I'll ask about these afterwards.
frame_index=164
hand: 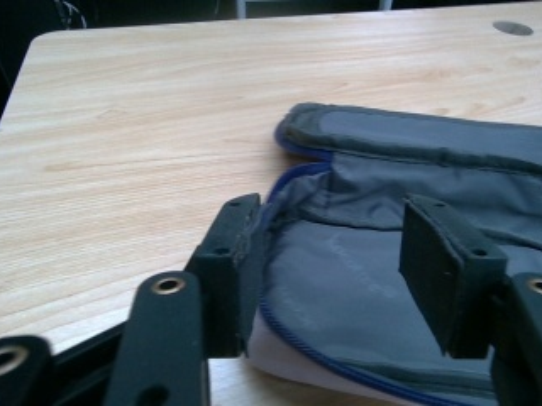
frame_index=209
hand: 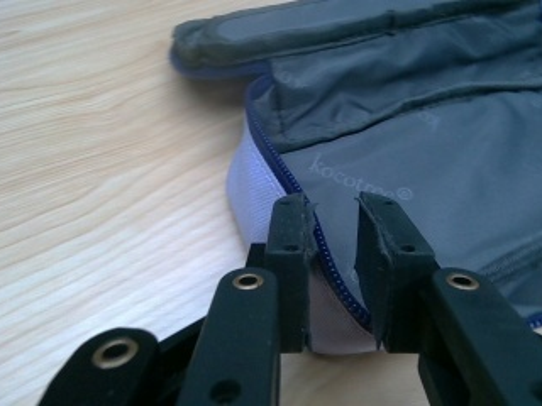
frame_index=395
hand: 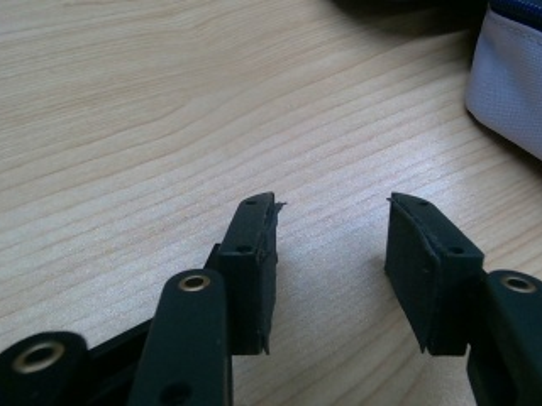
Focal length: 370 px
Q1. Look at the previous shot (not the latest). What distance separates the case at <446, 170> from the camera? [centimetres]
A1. 16.5

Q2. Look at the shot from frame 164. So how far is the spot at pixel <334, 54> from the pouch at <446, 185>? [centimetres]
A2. 22.2

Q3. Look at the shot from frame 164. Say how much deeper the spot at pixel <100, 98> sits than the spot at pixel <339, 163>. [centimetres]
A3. 9.2

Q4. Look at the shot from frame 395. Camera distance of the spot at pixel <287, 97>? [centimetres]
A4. 14.9

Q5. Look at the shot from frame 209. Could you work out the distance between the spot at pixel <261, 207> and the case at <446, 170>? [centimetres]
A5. 9.1

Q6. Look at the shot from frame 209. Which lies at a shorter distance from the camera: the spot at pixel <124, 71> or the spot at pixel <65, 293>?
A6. spot at pixel <65, 293>

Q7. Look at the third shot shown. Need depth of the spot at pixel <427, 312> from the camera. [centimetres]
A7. 7.1

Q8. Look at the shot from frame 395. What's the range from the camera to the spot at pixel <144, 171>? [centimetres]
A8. 13.3

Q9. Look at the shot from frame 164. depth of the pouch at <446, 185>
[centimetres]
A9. 20.7

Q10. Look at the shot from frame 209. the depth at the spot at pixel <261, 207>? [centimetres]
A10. 13.5

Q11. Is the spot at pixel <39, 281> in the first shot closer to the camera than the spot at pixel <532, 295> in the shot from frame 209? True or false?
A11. false

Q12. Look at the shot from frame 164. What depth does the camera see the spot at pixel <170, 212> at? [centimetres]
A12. 22.1

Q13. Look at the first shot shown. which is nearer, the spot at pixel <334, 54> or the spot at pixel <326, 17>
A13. spot at pixel <334, 54>

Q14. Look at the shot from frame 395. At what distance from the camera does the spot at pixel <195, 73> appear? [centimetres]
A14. 15.9

